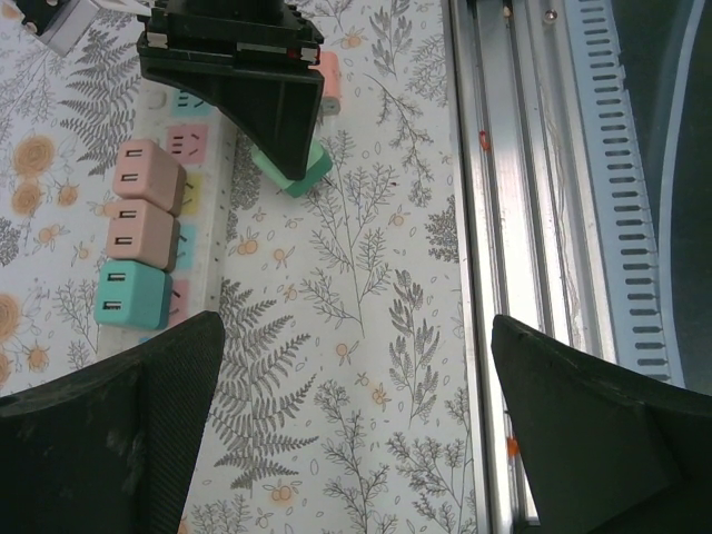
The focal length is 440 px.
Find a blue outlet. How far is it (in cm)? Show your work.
Location: (189, 233)
Endpoints: (183, 269), (189, 225)
Apparent span = sqrt((189 - 183)^2 + (269 - 225)^2) = 44 px
Actual span ≈ 3.3 cm
Depth = focal length * actual span / apparent span = 440 * 3.3 / 44 = 33.0 cm
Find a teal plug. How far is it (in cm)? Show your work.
Location: (135, 289)
Endpoints: (98, 290), (169, 299)
Apparent span = sqrt((169 - 98)^2 + (299 - 290)^2) = 72 px
Actual span ≈ 4.6 cm
Depth = focal length * actual span / apparent span = 440 * 4.6 / 72 = 28.1 cm
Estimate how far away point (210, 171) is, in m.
0.33
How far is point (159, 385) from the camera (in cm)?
10.3
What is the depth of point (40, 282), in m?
0.36
